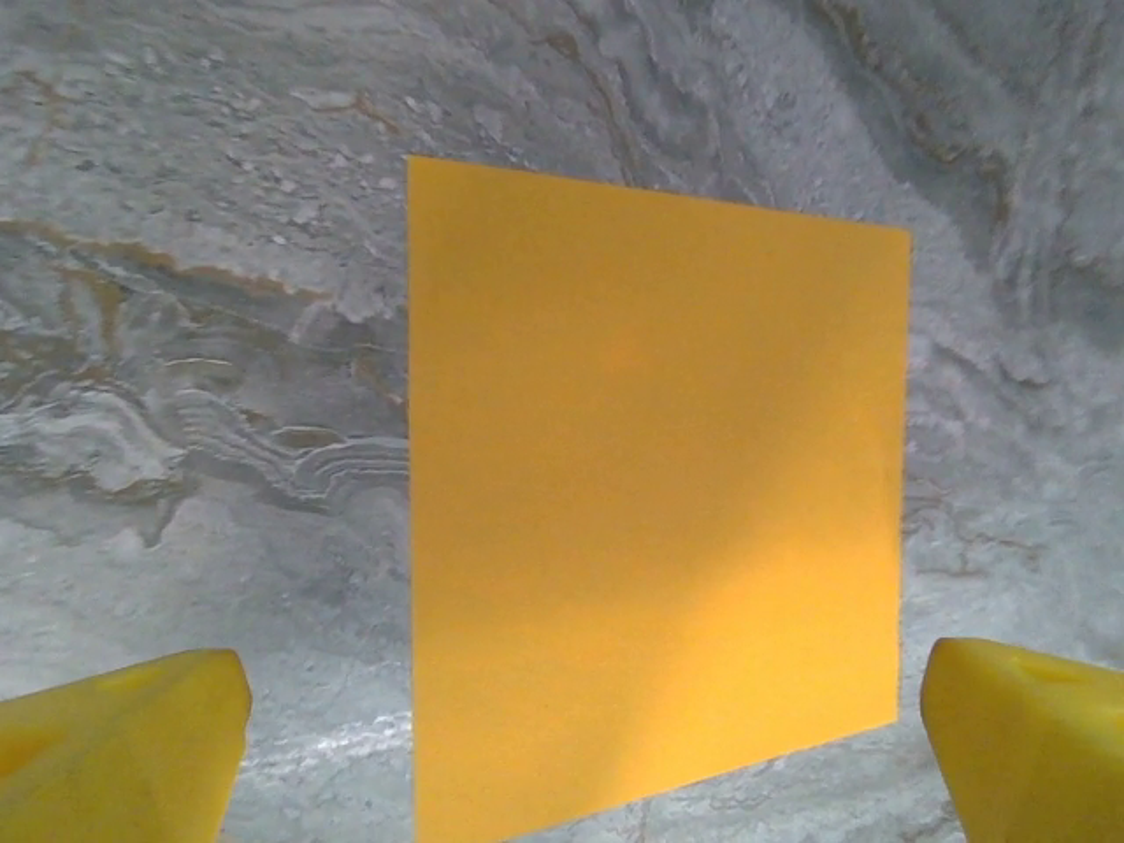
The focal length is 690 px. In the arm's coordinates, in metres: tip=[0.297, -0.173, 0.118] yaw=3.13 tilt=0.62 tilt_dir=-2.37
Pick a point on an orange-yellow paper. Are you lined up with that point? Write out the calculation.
Orange-yellow paper: at (657, 378)
Going straight down, the gripper lands at: (403, 544)
Offset right in the picture: about 0.080 m
Offset up in the picture: about 0.047 m
Picture right, in the arm's axes = (cos(yaw), sin(yaw)) = (cos(3.13), sin(3.13)) = (-1.000, 0.012)
Picture up, in the arm's axes = (-sin(yaw), cos(yaw)) = (-0.012, -1.000)
Move = offset right * picture right + offset up * picture up = 0.080 * (-1.000, 0.012) + 0.047 * (-0.012, -1.000) = (-0.081, -0.046) m
Target = tip + move = (0.297, -0.173) + (-0.081, -0.046) = (0.216, -0.219) m
Length of the move = sqrt((-0.081)^2 + (-0.046)^2) = 0.093 m
Lined up (within 0.02 m)? 0.093 >= 0.02, so no
